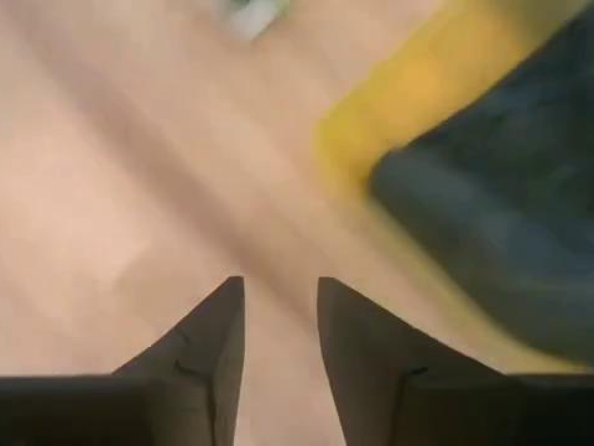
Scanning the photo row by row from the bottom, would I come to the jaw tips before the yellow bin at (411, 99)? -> Yes.
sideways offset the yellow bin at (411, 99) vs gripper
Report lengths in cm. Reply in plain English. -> In the left-right direction, the yellow bin at (411, 99) is displaced from the claw by 10.3 centimetres right.
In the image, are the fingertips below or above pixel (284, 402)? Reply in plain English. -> The fingertips appear above pixel (284, 402) in the image.
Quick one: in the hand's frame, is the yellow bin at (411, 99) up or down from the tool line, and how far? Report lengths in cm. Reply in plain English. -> The TCP, moving up or down in the end effector's frame to center on the yellow bin at (411, 99), needs to go 4.0 centimetres up.
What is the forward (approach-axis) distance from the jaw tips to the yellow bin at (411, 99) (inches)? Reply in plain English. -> Measured along the approach axis, the fingertips are short of the yellow bin at (411, 99) by 7.6 inches.
